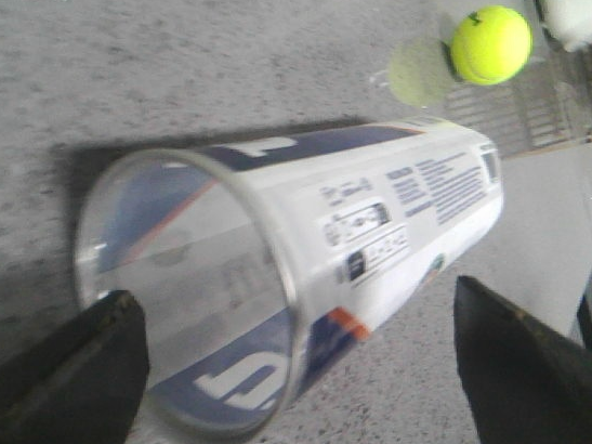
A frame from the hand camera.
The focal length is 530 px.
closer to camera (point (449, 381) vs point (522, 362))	Point (522, 362).
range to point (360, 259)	140 millimetres.
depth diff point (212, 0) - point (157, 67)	31 millimetres.
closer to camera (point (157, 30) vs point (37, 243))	Point (37, 243).
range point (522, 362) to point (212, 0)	192 millimetres.
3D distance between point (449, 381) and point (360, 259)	239 millimetres.
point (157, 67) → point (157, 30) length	15 millimetres.
